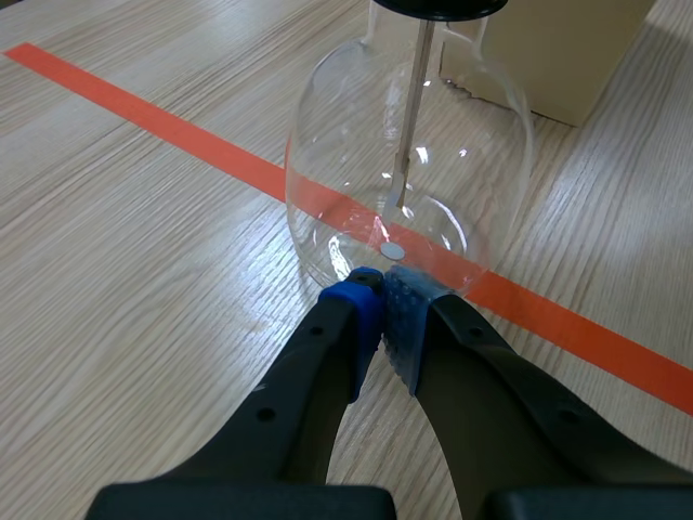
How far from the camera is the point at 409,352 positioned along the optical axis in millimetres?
129

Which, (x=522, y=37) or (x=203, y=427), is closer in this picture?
(x=203, y=427)

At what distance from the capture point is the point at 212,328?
7.10 inches

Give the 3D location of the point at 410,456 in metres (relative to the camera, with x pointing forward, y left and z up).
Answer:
(0.154, -0.022, -0.068)

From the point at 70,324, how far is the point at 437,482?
16.2 cm

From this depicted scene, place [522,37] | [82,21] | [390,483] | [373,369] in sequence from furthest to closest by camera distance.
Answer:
[82,21] → [522,37] → [373,369] → [390,483]

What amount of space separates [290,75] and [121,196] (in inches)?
5.39

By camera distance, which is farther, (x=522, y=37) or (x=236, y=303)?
(x=522, y=37)

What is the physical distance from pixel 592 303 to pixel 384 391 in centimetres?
10.4

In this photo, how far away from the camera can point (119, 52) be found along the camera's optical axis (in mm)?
299

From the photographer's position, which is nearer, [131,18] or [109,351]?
[109,351]

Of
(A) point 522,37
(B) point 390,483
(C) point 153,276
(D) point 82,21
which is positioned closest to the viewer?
(B) point 390,483

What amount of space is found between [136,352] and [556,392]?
0.515 ft

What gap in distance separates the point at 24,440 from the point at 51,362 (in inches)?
1.18

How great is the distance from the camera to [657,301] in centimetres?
19.2

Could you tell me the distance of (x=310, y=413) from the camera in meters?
0.082

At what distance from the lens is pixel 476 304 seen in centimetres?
18.9

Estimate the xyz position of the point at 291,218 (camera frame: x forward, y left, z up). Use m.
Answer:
(0.212, 0.029, 0.025)

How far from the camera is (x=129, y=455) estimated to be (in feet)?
0.499

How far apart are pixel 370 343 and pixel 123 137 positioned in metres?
0.206

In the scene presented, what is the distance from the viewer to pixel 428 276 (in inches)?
5.32

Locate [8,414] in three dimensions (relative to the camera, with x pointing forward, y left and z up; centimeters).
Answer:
(15.9, 12.9, -5.5)

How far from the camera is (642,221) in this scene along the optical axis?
219mm
